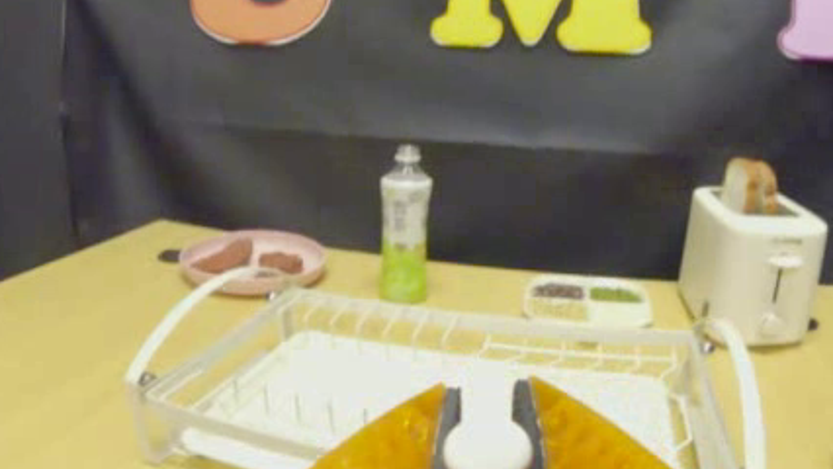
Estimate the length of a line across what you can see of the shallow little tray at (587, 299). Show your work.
Real size ~ 16.0 cm
Edge pixels: (525, 296), (652, 306)
Size in pixels = sqrt((652 - 525)**2 + (306 - 296)**2) = 127 px
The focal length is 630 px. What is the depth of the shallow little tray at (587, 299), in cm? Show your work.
Depth = focal length * real size / size in pixels = 630 * 16.0 / 127 = 79.4 cm
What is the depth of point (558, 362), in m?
0.580
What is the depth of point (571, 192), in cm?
99.2
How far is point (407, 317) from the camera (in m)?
0.582
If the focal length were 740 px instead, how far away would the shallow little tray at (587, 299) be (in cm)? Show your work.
Depth = focal length * real size / size in pixels = 740 * 16.0 / 127 = 93.2 cm
